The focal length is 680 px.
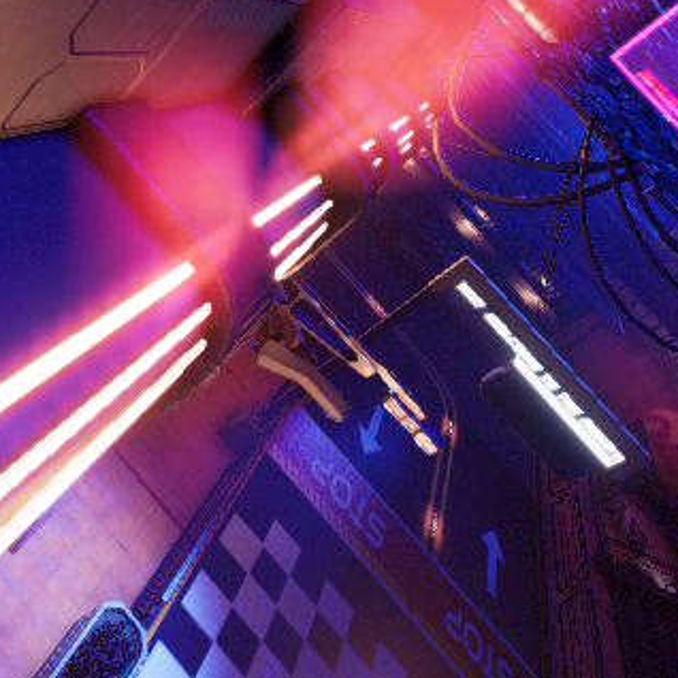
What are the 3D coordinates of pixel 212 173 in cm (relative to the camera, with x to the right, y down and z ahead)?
(-48, -62, 244)

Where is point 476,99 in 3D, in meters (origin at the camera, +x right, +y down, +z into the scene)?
(7.65, -13.69, 38.04)

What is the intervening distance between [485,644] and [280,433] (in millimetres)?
8044

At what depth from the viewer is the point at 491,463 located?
28.9 metres

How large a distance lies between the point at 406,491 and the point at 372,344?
626 centimetres

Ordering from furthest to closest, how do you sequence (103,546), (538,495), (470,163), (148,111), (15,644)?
(470,163), (538,495), (103,546), (15,644), (148,111)

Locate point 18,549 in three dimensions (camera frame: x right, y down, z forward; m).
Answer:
(-5.32, 3.37, 11.40)

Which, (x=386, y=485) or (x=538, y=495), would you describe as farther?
(x=538, y=495)

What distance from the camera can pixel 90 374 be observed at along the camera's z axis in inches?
63.7

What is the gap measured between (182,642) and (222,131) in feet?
40.4

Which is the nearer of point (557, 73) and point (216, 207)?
point (216, 207)

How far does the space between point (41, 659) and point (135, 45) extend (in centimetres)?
1132

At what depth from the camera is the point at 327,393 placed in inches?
360

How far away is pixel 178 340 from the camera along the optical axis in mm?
1976

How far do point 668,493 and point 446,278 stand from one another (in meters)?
31.6

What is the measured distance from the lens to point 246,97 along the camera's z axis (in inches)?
128

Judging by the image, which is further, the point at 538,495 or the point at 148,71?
the point at 538,495

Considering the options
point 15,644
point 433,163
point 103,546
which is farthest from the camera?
point 433,163

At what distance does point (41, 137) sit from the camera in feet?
6.34

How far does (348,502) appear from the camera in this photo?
19.9 m

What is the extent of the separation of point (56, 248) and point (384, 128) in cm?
380

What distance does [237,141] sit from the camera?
10.1ft

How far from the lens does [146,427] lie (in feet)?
49.5
